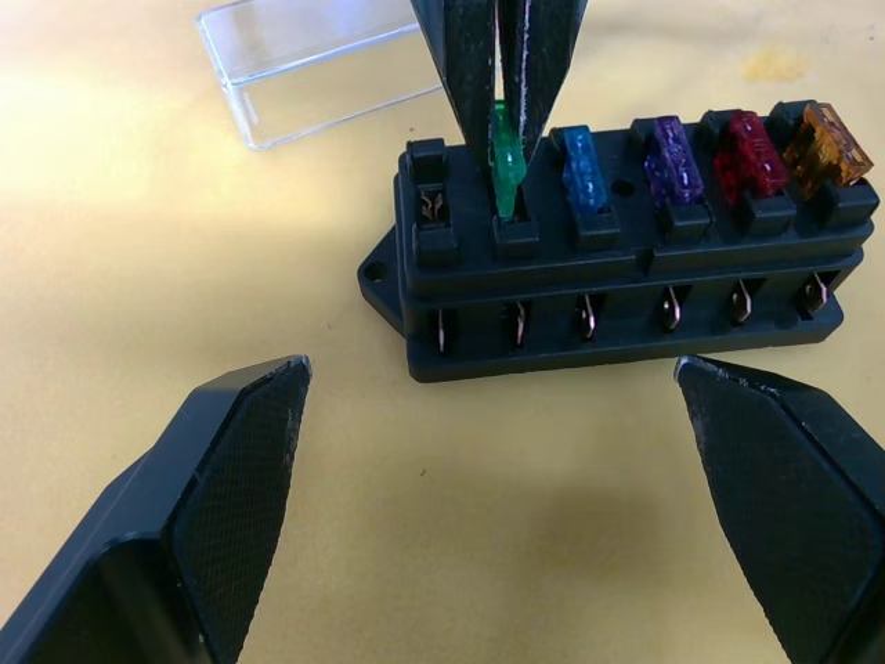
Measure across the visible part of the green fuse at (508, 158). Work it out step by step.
Real span ~ 1.9 cm
Edges: (508, 119), (508, 217)
Span in the image = 217 - 119 = 98 px
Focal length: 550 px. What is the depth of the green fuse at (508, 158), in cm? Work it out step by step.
Depth = focal length * real span / span in the image = 550 * 1.9 / 98 = 10.7 cm
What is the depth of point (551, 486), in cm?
11.4
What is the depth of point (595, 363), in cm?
12.5
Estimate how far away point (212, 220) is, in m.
0.154
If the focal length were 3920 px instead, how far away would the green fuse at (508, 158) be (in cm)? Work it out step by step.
Depth = focal length * real span / span in the image = 3920 * 1.9 / 98 = 76.0 cm
